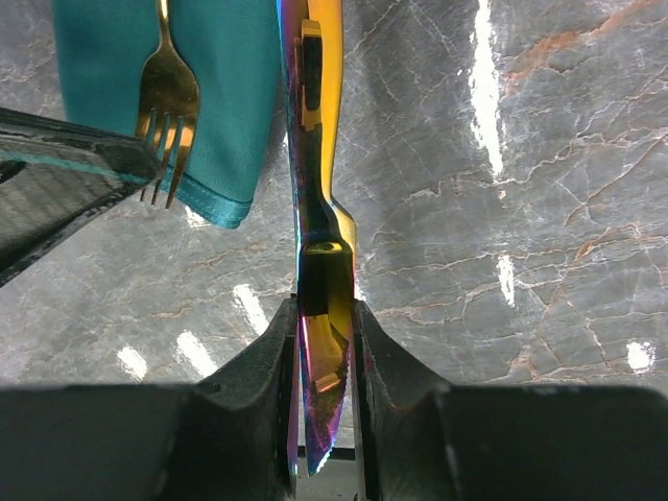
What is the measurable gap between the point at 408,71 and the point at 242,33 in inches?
2.30

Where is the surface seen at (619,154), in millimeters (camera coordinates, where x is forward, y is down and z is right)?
(150, -36, 107)

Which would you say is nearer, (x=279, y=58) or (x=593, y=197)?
(x=279, y=58)

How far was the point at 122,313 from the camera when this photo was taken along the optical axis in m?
0.273

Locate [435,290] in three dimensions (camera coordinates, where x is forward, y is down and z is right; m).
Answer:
(0.209, 0.020, 0.053)

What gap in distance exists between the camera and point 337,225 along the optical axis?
131mm

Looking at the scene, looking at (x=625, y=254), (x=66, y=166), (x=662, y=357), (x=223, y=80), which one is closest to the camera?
(x=66, y=166)

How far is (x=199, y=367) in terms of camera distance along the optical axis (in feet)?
0.978

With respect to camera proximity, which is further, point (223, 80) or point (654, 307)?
point (654, 307)

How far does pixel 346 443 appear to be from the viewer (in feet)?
1.084

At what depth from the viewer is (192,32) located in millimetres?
140

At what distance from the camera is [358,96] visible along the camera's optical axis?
0.154m

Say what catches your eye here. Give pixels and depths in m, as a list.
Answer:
- thin iridescent utensil [314,157]: 0.121 m

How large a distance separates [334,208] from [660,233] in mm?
139

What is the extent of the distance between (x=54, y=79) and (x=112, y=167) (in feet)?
0.274

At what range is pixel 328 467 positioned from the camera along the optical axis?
1.187ft

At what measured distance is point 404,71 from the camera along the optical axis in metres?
0.145

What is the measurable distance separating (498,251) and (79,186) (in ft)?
0.548
